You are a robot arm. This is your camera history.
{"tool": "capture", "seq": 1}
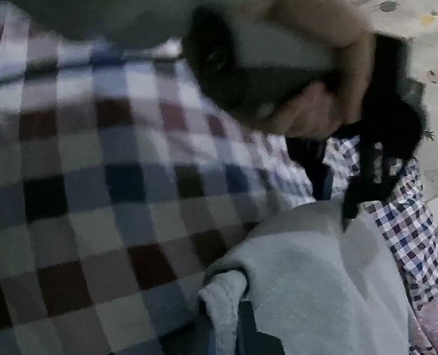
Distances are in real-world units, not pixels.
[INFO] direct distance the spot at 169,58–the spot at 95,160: 12 cm
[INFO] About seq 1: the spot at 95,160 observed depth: 16 cm
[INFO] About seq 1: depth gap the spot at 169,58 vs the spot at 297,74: 11 cm
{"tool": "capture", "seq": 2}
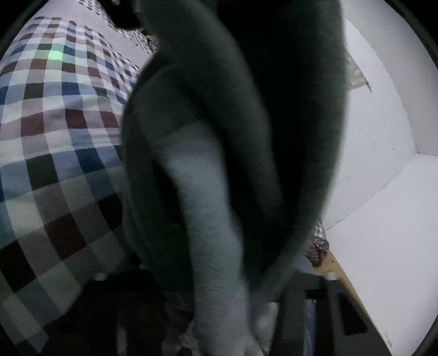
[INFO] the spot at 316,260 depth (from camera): 103 cm
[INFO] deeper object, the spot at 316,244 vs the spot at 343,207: the spot at 343,207
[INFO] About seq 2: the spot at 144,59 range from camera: 43 cm
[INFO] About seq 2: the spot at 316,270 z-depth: 94 cm
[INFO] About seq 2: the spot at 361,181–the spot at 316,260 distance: 94 cm
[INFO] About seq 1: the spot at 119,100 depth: 19 cm
